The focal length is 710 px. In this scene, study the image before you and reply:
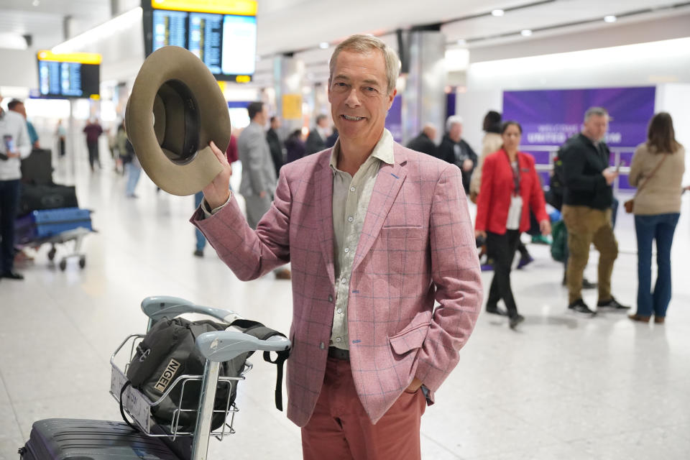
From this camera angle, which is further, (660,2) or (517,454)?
(660,2)

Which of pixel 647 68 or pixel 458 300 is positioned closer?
pixel 458 300

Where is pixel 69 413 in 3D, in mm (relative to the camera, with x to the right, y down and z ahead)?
(-1455, 969, 3730)

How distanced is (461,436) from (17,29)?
24047mm

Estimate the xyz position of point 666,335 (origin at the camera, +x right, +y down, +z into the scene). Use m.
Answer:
(2.56, 0.84, 5.62)

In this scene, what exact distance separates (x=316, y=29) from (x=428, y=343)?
16300 millimetres

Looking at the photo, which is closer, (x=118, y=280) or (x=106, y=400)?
(x=106, y=400)

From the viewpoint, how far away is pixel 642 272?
235 inches

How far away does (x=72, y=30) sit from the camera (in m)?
19.8

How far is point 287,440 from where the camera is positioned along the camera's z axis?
351 centimetres

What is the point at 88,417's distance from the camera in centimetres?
369

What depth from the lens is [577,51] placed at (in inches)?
646

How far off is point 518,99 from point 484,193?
10.4m

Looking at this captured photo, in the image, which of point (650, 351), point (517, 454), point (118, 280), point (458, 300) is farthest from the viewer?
point (118, 280)

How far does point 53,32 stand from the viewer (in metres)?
23.6

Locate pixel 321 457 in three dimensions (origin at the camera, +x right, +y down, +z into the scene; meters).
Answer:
(-0.06, 0.61, 1.91)

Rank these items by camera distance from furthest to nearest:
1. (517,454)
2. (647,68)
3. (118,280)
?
(647,68), (118,280), (517,454)

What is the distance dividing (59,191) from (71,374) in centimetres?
379

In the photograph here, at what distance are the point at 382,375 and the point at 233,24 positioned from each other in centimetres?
517

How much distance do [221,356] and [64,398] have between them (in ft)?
8.43

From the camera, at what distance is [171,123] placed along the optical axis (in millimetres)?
1746

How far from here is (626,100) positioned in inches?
541

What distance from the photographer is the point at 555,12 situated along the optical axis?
13.6m
